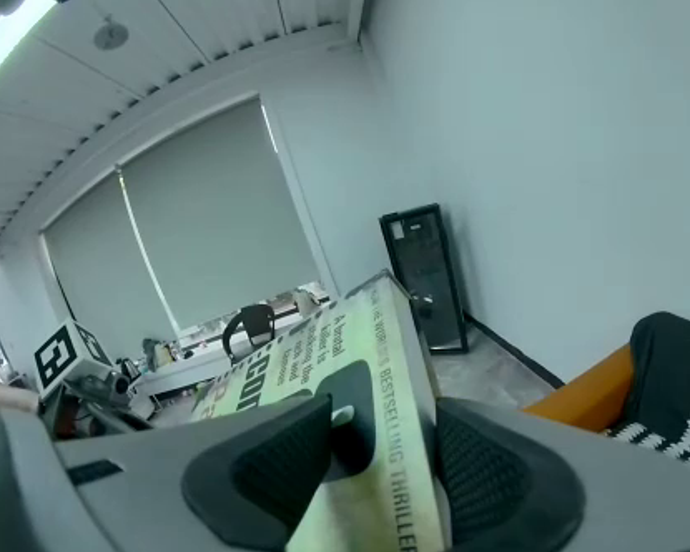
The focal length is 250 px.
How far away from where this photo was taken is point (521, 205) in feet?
3.027

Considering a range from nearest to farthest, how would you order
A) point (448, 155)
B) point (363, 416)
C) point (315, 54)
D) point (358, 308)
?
point (363, 416) → point (358, 308) → point (448, 155) → point (315, 54)

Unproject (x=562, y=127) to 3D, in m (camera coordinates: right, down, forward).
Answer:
(0.693, -0.505, 0.569)

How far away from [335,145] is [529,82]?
1763mm

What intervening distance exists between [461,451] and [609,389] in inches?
30.03

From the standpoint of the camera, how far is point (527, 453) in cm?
4.3

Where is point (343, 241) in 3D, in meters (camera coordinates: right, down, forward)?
(-0.019, -0.311, 2.298)

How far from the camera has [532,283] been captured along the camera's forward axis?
99.4cm

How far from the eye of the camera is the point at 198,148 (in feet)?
7.566

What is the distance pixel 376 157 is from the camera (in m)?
2.135

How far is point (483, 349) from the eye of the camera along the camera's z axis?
1.537 m

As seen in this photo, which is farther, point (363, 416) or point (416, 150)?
point (416, 150)

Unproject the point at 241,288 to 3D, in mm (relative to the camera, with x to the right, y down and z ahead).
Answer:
(-1047, 123, 2524)

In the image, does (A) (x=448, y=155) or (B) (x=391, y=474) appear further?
(A) (x=448, y=155)

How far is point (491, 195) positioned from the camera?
1125 mm

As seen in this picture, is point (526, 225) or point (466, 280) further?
point (466, 280)

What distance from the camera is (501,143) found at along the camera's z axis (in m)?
0.915

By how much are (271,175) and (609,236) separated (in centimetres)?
246.2

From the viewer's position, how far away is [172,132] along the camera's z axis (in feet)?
7.314

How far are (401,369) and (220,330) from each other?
292.8 cm

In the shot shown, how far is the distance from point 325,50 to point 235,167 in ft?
4.664

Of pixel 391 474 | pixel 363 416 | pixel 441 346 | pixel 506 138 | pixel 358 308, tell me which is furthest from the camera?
pixel 441 346

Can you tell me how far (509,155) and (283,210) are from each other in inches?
76.14
